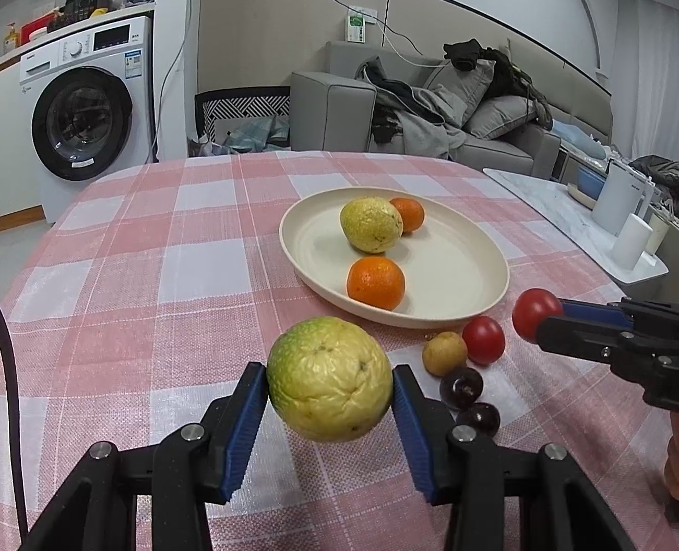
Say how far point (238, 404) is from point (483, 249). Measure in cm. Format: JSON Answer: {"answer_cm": 26.5}
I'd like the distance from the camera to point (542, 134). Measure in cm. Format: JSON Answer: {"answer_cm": 138.1}
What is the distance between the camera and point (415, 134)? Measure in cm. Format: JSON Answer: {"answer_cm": 116.0}
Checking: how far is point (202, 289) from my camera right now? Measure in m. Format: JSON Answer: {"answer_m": 0.225}
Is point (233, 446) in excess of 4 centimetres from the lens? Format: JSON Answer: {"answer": true}
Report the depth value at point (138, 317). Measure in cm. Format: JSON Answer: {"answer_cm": 19.3}
